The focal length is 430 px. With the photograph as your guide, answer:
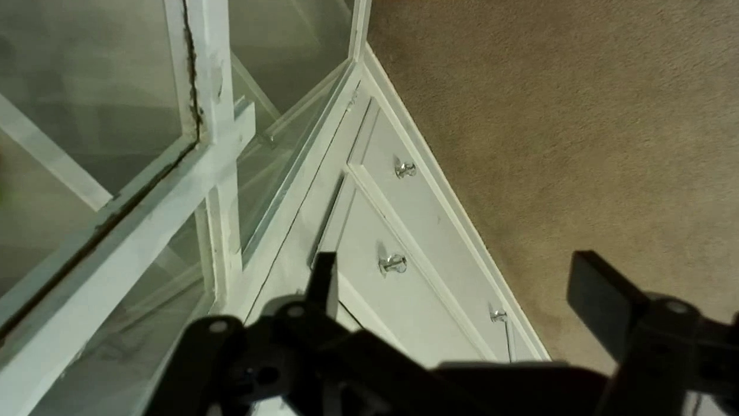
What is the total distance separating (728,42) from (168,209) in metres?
0.986

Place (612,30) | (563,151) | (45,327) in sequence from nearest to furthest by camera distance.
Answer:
(45,327) → (612,30) → (563,151)

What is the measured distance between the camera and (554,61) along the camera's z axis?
852 millimetres

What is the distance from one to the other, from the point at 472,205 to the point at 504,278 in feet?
0.873

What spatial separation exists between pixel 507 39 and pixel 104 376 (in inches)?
33.00

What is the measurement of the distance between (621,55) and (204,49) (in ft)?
2.809

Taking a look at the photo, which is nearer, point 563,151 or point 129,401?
point 129,401

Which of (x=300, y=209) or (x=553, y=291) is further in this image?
(x=553, y=291)

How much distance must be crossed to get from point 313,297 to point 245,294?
27.4 centimetres

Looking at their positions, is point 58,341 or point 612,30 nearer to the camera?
point 58,341

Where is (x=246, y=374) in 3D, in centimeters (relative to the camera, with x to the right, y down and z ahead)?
(-3.1, 4.2, 11.1)

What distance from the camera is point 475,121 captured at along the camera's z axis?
95.4 centimetres

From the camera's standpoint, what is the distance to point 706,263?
3.485 feet

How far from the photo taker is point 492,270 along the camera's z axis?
44.97 inches

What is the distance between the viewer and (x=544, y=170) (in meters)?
0.992

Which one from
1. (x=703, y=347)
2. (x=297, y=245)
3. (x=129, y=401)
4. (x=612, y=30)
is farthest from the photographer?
(x=612, y=30)

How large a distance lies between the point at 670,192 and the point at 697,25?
14.22 inches

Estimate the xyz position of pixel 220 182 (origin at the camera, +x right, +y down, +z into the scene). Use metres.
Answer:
(-0.090, -0.015, 0.265)

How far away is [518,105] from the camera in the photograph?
91.6cm

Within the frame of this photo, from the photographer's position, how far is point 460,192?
1.068 meters

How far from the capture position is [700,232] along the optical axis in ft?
3.334

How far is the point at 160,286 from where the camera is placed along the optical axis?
0.330 m

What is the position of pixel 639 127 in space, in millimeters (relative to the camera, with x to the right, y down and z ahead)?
(563, -168, 897)
